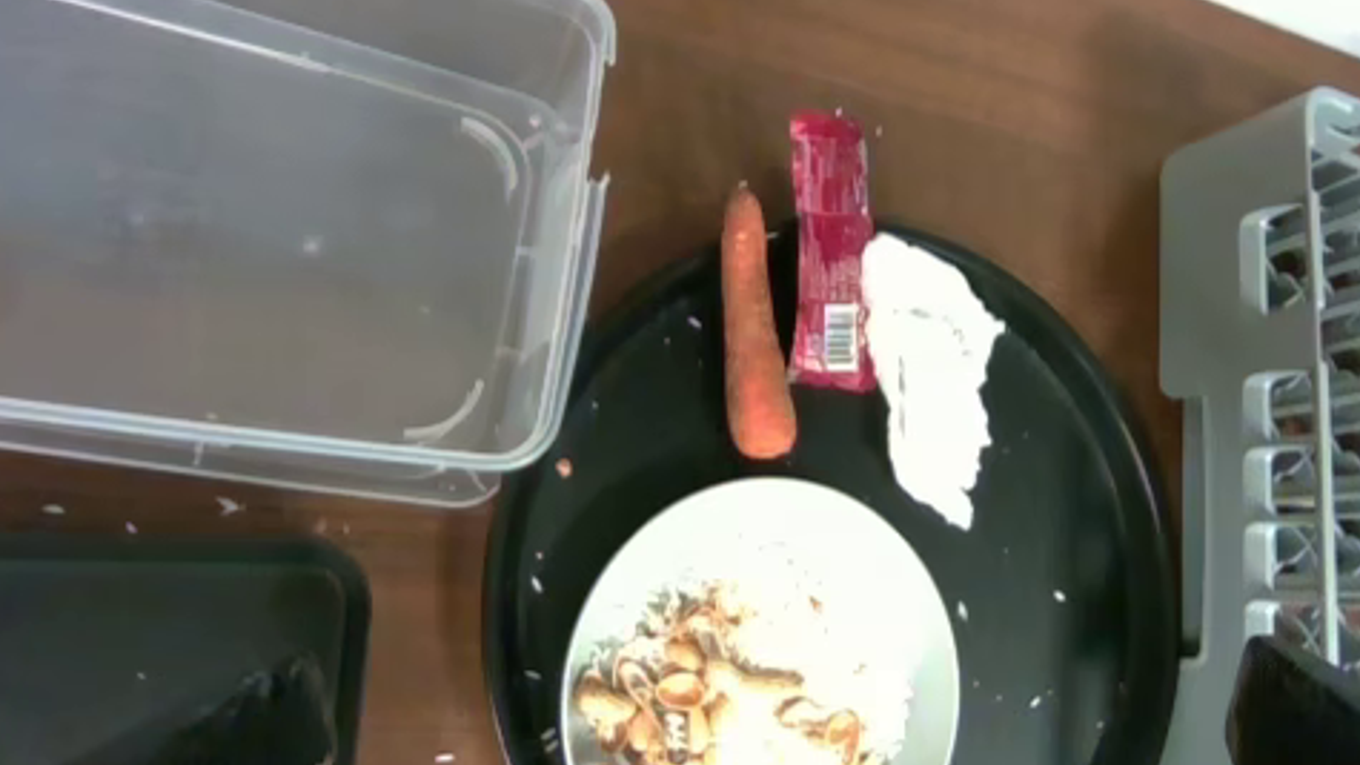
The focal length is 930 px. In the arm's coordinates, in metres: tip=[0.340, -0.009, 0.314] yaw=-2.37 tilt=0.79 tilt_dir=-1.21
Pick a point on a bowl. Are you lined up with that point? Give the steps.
Bowl: pixel (763, 689)
Spot straight below the gripper: (490, 621)
Offset right in the image ~ 0.116 m
Offset up in the image ~ -0.028 m
Image right, in the arm's axes = (cos(yaw), sin(yaw)) = (cos(-2.37), sin(-2.37)) = (-0.717, -0.697)
Image up, in the arm's axes = (-sin(yaw), cos(yaw)) = (0.697, -0.717)
Move = offset right * image right + offset up * image up = 0.116 * (-0.717, -0.697) + (-0.028) * (0.697, -0.717) = (-0.103, -0.061) m
New position = tip + move = (0.340, -0.009) + (-0.103, -0.061) = (0.237, -0.070) m
Distance to move = sqrt((-0.103)**2 + (-0.061)**2) = 0.120 m
Lined up (within 0.02 m)? 0.120 >= 0.02, so no
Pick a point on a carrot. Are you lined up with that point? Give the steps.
Carrot: pixel (760, 362)
Spot straight below the gripper: (490, 621)
Offset right in the image ~ 0.107 m
Offset up in the image ~ 0.115 m
Image right, in the arm's axes = (cos(yaw), sin(yaw)) = (cos(-2.37), sin(-2.37)) = (-0.717, -0.697)
Image up, in the arm's axes = (-sin(yaw), cos(yaw)) = (0.697, -0.717)
Move = offset right * image right + offset up * image up = 0.107 * (-0.717, -0.697) + 0.115 * (0.697, -0.717) = (0.003, -0.157) m
New position = tip + move = (0.340, -0.009) + (0.003, -0.157) = (0.343, -0.166) m
Distance to move = sqrt(0.003**2 + (-0.157)**2) = 0.157 m
Lined up (within 0.02 m)? 0.157 >= 0.02, so no
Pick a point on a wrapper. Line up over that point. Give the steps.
Wrapper: pixel (828, 250)
Spot straight below the gripper: (490, 621)
Offset right in the image ~ 0.139 m
Offset up in the image ~ 0.173 m
Image right, in the arm's axes = (cos(yaw), sin(yaw)) = (cos(-2.37), sin(-2.37)) = (-0.717, -0.697)
Image up, in the arm's axes = (-sin(yaw), cos(yaw)) = (0.697, -0.717)
Move = offset right * image right + offset up * image up = 0.139 * (-0.717, -0.697) + 0.173 * (0.697, -0.717) = (0.021, -0.221) m
New position = tip + move = (0.340, -0.009) + (0.021, -0.221) = (0.361, -0.230) m
Distance to move = sqrt(0.021**2 + (-0.221)**2) = 0.222 m
Lined up to begin with (within 0.02 m)? 0.222 >= 0.02, so no
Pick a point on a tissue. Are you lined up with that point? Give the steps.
Tissue: pixel (934, 376)
Spot straight below the gripper: (490, 621)
Offset right in the image ~ 0.208 m
Offset up in the image ~ 0.122 m
Image right, in the arm's axes = (cos(yaw), sin(yaw)) = (cos(-2.37), sin(-2.37)) = (-0.717, -0.697)
Image up, in the arm's axes = (-sin(yaw), cos(yaw)) = (0.697, -0.717)
Move = offset right * image right + offset up * image up = 0.208 * (-0.717, -0.697) + 0.122 * (0.697, -0.717) = (-0.064, -0.232) m
New position = tip + move = (0.340, -0.009) + (-0.064, -0.232) = (0.276, -0.241) m
Distance to move = sqrt((-0.064)**2 + (-0.232)**2) = 0.241 m
Lined up (within 0.02 m)? 0.241 >= 0.02, so no
